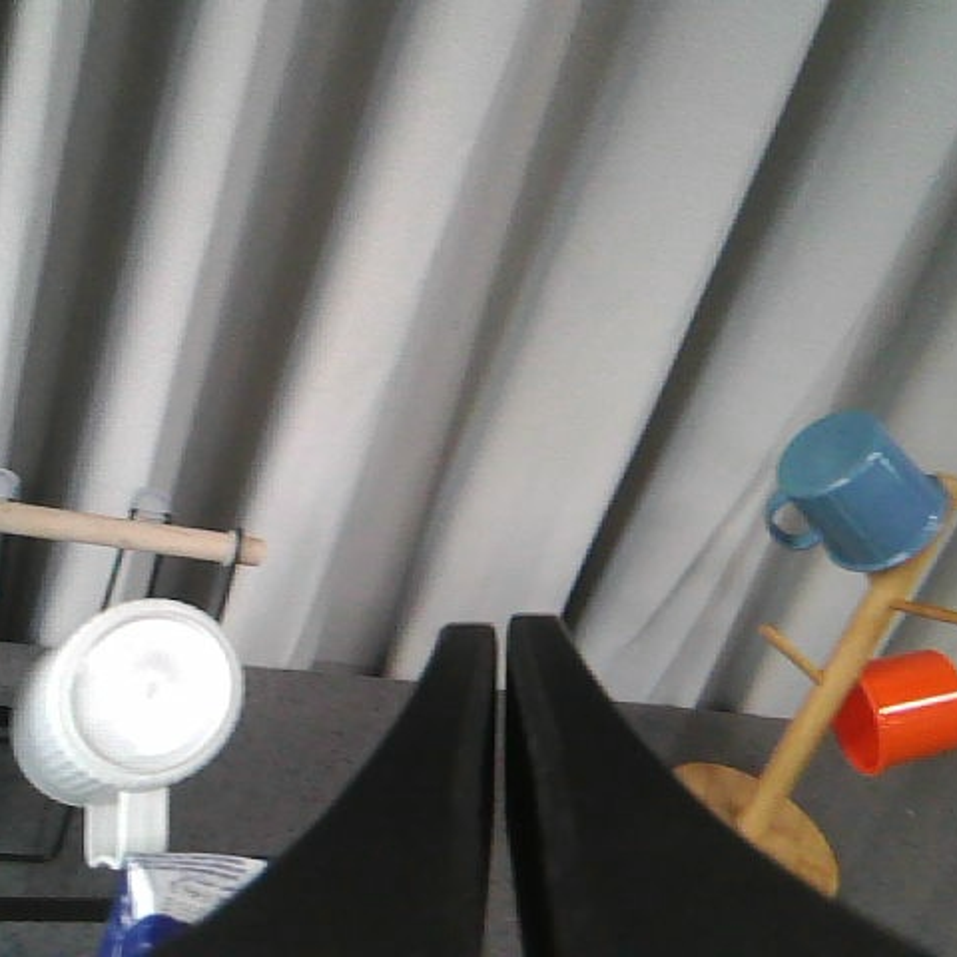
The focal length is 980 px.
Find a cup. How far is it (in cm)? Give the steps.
Pixel: (866, 499)
Endpoints: (790, 444), (907, 558)
Span in the image = √((907 - 790)² + (558 - 444)²) = 163 px
Actual span ≈ 9.2 cm
Distance = focal length · actual span / span in the image = 980 · 9.2 / 163 = 55.3 cm
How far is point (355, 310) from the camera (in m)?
0.558
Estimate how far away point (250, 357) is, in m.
0.587
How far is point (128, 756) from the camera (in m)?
0.377
